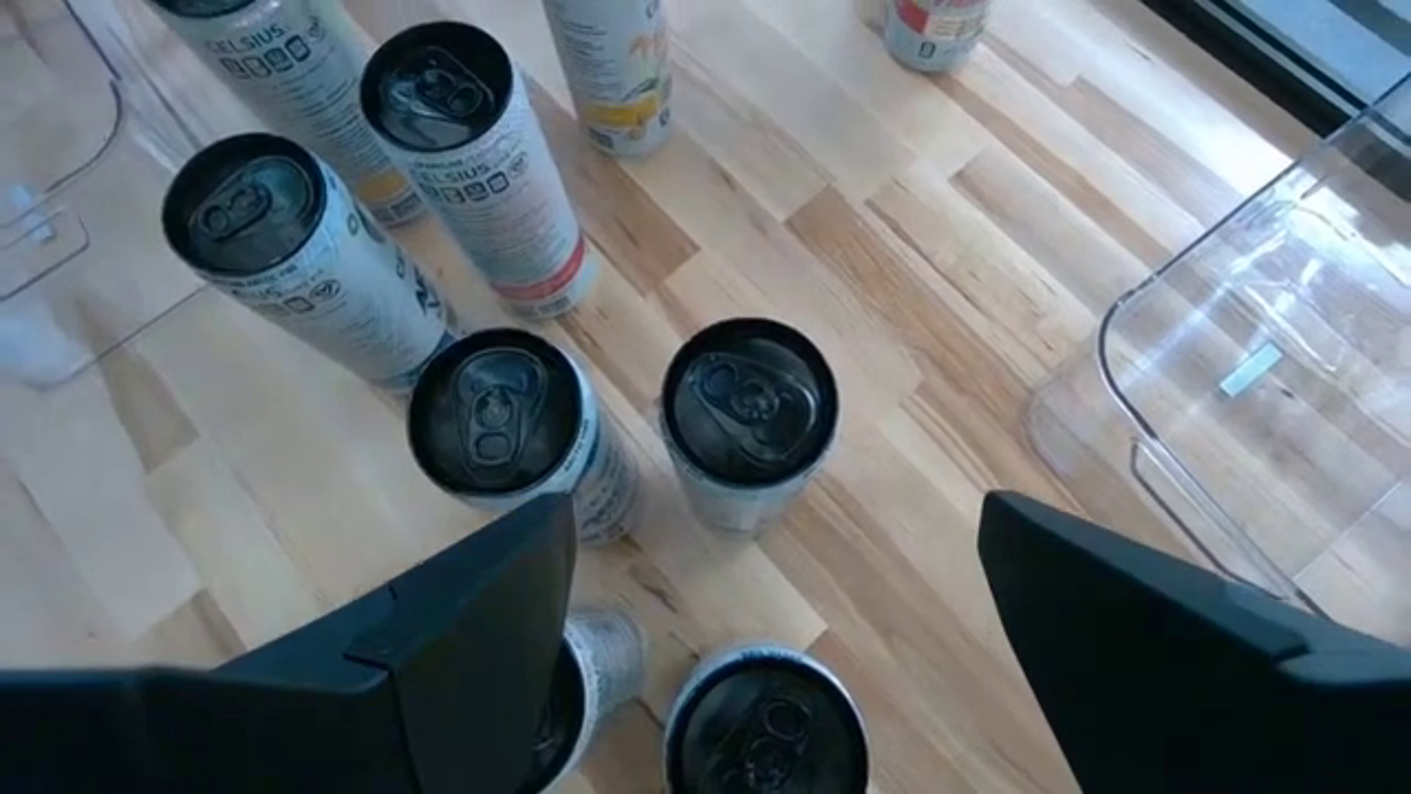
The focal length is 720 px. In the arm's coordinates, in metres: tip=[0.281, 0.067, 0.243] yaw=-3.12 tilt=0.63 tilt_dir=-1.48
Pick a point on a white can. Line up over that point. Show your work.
White can: pixel (614, 47)
Spot straight below the gripper: (765, 572)
Gap right in the image: about -0.069 m
Gap up in the image: about 0.239 m
Image right, in the arm's axes = (cos(yaw), sin(yaw)) = (cos(-3.12), sin(-3.12)) = (-1.000, -0.022)
Image up, in the arm's axes = (-sin(yaw), cos(yaw)) = (0.022, -1.000)
Move = gap right * image right + gap up * image up = -0.069 * (-1.000, -0.022) + 0.239 * (0.022, -1.000) = (0.074, -0.237) m
Target = tip + move = (0.281, 0.067) + (0.074, -0.237) = (0.355, -0.170) m
Length of the move = sqrt(0.074^2 + (-0.237)^2) = 0.248 m
Lined up already (within 0.02 m)? 0.248 >= 0.02, so no
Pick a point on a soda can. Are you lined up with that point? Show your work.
Soda can: pixel (272, 232)
Spot straight below the gripper: (765, 572)
Gap right in the image: about -0.166 m
Gap up in the image: about 0.105 m
Image right, in the arm's axes = (cos(yaw), sin(yaw)) = (cos(-3.12), sin(-3.12)) = (-1.000, -0.022)
Image up, in the arm's axes = (-sin(yaw), cos(yaw)) = (0.022, -1.000)
Move = gap right * image right + gap up * image up = -0.166 * (-1.000, -0.022) + 0.105 * (0.022, -1.000) = (0.168, -0.101) m
Target = tip + move = (0.281, 0.067) + (0.168, -0.101) = (0.449, -0.034) m
Length of the move = sqrt(0.168^2 + (-0.101)^2) = 0.196 m
Lined up (within 0.02 m)? 0.196 >= 0.02, so no
